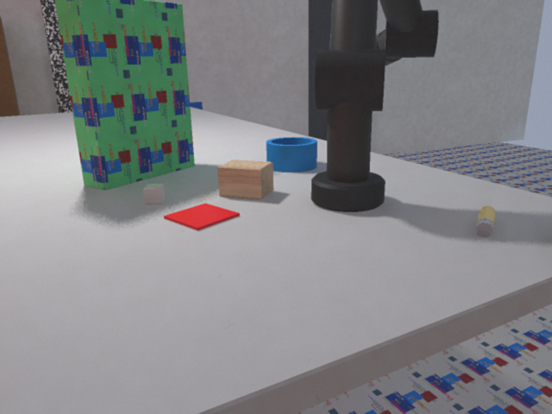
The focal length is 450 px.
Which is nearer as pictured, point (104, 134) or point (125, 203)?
point (125, 203)

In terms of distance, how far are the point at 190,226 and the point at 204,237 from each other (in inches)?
1.53

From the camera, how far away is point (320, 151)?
98.5cm

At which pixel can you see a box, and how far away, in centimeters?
[127, 88], 72.2 centimeters

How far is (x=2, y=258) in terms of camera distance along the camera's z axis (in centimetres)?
47.7

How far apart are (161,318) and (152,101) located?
1.642ft

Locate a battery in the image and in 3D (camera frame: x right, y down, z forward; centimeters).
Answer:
[486,222], at (23.1, 1.7, 49.8)

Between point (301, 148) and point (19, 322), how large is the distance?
0.539m

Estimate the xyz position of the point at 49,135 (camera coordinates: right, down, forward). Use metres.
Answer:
(-0.638, -0.200, 1.277)

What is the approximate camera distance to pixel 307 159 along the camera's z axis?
2.652ft

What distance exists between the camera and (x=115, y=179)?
0.732 m

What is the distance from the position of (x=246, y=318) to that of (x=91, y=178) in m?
0.485

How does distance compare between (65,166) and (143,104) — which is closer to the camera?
(143,104)

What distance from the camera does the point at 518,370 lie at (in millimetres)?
1538

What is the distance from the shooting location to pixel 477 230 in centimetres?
50.2

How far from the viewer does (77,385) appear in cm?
28.7

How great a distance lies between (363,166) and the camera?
23.58 inches

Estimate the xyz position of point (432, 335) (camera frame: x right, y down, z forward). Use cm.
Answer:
(11.9, 9.8, 34.6)

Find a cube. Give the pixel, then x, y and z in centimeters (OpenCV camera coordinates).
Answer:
(153, 193), at (-17.2, -1.9, 64.1)

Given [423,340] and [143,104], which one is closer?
[423,340]
